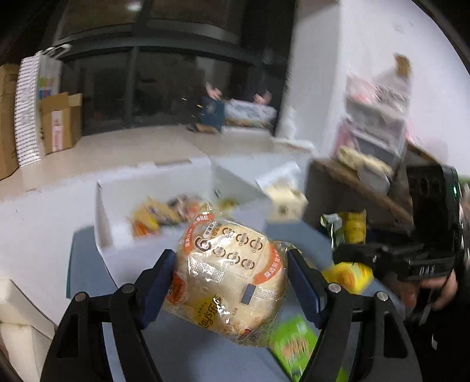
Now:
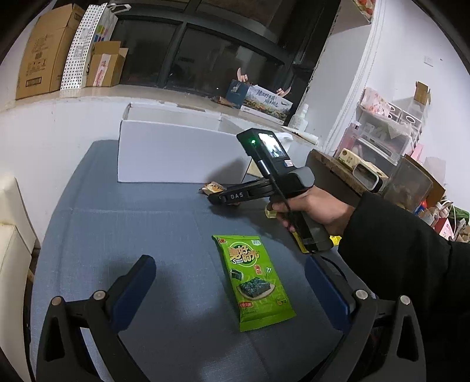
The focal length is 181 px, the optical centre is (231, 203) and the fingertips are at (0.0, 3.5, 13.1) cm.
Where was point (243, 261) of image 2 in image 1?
[297, 358]
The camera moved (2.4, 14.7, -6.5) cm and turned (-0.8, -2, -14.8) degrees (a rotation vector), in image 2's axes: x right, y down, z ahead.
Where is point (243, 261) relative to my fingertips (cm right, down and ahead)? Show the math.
In image 1: (297, 358)
Lens distortion: too large to triangulate
Depth ≈ 23.9 cm
Right of the camera ≈ 1.6 cm
Down from the camera ≈ 7.9 cm
From the fingertips = (right, down, depth) − fingertips = (1.6, 7.9, 23.9) − (0.0, 3.5, 13.1) = (1.6, 4.4, 10.8) cm
Is that point where the fingertips would close? no
